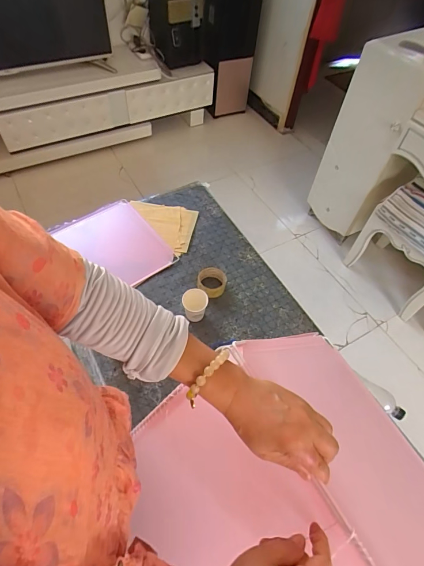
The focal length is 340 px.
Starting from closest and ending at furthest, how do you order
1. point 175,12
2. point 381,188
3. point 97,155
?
point 381,188 < point 175,12 < point 97,155

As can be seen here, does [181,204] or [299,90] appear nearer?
[181,204]

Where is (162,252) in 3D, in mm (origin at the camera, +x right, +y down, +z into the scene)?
(-167, -101, 1133)

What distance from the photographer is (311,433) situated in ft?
1.093

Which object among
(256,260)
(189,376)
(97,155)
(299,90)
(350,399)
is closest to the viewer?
(189,376)

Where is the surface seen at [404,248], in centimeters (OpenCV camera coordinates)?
(82.6, -14.7, 144.7)

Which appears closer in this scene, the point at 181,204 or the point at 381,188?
the point at 181,204

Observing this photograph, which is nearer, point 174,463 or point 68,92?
point 174,463

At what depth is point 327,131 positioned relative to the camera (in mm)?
2453

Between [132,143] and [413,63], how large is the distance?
1629mm

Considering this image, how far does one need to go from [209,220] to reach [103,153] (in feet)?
4.166

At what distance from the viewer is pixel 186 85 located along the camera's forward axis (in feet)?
7.114

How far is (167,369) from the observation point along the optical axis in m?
0.348

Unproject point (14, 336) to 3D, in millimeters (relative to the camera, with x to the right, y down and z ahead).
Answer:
(-111, 30, 190)

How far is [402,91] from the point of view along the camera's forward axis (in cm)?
126.1

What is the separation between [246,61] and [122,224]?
1.993 m

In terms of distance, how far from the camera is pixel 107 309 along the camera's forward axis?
334 millimetres

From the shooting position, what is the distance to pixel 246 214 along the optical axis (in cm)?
200.5

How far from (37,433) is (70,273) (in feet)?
0.498

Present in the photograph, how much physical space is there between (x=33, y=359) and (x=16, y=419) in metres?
0.033

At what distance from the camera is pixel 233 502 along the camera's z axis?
0.419 m

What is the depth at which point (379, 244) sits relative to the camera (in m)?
1.874

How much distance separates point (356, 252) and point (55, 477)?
5.768ft
